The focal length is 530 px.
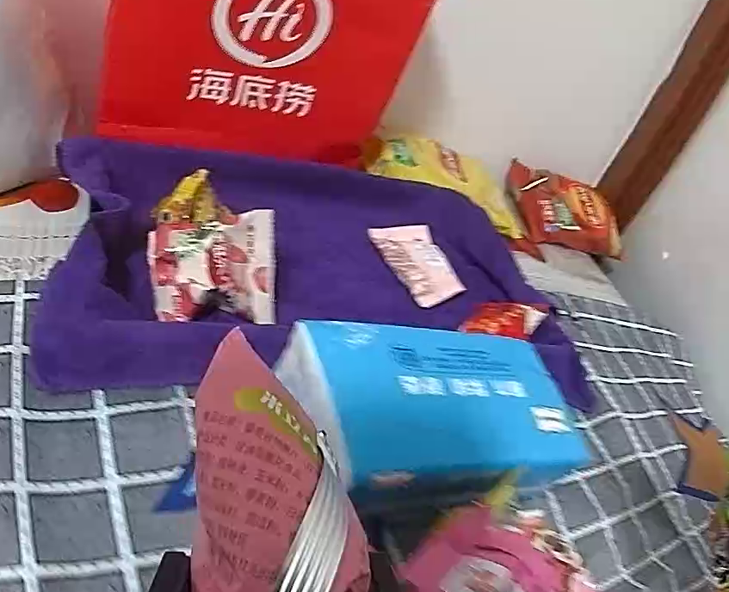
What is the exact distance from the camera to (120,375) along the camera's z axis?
0.236 metres

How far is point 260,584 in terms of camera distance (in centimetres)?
7.6

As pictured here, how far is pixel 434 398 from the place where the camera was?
24.1 cm

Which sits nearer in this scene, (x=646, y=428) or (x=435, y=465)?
(x=435, y=465)

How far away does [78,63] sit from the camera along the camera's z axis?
38.4 centimetres

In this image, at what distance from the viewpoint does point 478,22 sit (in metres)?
0.521

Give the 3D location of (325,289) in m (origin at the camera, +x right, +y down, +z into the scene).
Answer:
(-0.026, -0.004, 0.363)

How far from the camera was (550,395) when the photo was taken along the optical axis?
0.288 meters

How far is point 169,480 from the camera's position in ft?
0.711

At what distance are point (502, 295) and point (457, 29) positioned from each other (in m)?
0.301

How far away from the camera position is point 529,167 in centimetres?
69.6

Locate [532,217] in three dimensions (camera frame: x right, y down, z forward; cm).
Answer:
(20.7, -10.5, 63.3)

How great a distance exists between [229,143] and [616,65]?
1.729ft

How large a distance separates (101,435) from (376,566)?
0.172 m

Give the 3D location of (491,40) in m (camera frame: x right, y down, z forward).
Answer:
(0.151, -0.295, 0.541)

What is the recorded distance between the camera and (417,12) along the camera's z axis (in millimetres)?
375

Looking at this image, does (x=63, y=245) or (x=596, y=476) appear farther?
(x=596, y=476)

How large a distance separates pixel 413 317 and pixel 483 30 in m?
0.366

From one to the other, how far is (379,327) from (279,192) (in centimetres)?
21.0

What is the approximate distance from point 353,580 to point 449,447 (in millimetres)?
149

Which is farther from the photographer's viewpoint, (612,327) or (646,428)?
(612,327)

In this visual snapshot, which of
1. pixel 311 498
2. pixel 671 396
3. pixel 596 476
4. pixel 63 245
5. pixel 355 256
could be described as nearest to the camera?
pixel 311 498

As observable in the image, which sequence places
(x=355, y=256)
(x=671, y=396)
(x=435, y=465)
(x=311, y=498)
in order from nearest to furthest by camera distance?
(x=311, y=498) → (x=435, y=465) → (x=355, y=256) → (x=671, y=396)
